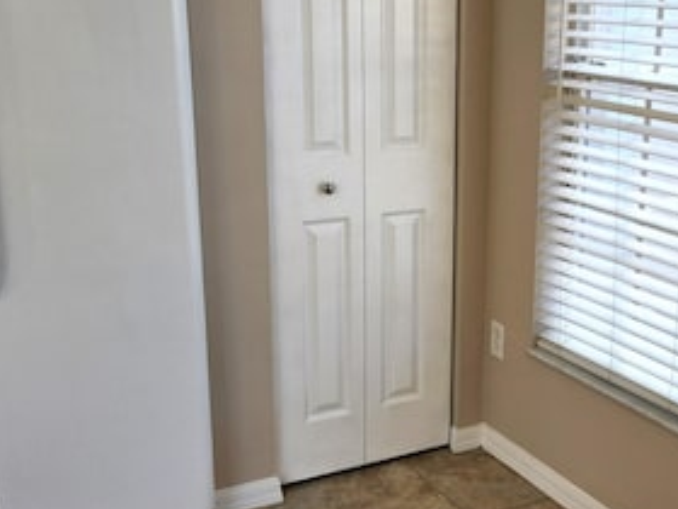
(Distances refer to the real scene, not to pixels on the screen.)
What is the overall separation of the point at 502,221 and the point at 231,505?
1.14 metres

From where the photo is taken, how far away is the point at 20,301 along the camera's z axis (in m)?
2.42

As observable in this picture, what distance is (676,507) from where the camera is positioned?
96.3 inches

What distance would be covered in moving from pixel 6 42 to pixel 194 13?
507 millimetres

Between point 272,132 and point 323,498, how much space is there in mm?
1079

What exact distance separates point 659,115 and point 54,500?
1727 millimetres

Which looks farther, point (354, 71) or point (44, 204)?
point (354, 71)

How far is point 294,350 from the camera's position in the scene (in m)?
3.01

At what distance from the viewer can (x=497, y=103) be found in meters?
3.00

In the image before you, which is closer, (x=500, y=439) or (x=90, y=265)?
(x=90, y=265)

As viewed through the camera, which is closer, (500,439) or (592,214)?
(592,214)

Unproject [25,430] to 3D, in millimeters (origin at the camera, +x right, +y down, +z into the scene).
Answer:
(-716, 409, 2495)

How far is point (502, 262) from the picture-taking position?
3086mm

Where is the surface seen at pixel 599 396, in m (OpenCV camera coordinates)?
(0.71, 0.39, 2.70)

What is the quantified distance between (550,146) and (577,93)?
0.19 metres

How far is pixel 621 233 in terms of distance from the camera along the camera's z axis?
2553 millimetres

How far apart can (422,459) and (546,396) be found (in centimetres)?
50

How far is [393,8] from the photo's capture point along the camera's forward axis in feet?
9.46

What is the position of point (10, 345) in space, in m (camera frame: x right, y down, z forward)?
(-0.73, 0.21, 2.44)

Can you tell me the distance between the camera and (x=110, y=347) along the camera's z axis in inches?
100.0

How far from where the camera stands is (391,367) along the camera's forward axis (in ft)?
10.3
